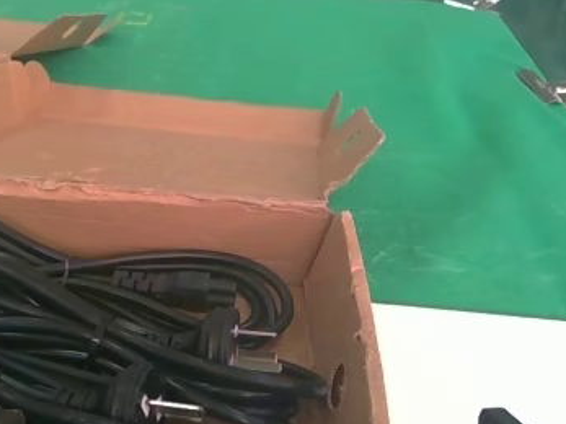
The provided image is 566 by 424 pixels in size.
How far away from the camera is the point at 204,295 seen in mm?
312

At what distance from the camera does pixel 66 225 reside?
332 mm

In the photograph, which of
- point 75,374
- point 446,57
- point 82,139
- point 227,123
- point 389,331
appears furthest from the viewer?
point 446,57

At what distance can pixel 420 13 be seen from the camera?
2.431ft

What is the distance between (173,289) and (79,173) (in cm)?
12.9

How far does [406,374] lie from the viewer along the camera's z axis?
12.31 inches

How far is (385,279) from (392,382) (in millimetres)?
73

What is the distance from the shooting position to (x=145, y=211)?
32.8cm

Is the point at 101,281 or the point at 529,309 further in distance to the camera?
the point at 529,309

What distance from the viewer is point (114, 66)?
57.9 cm

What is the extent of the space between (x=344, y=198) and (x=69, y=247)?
0.183 meters

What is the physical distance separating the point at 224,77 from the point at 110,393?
388 mm

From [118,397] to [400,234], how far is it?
0.223m

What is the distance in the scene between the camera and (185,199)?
327 millimetres

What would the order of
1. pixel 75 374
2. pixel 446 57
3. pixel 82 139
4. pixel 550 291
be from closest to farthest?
pixel 75 374
pixel 550 291
pixel 82 139
pixel 446 57

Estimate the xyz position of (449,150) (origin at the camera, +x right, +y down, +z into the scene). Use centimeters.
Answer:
(12.3, -4.6, 49.1)

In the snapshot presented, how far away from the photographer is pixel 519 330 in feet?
1.130

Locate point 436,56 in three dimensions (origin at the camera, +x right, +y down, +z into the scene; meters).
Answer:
(0.151, -0.155, 0.644)

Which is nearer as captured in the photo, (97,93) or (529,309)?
(529,309)

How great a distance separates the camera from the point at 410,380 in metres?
0.309

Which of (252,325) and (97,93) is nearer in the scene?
(252,325)

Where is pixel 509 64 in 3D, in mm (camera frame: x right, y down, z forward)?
(219, -144, 638)

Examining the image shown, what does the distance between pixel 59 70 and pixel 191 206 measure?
1.005ft
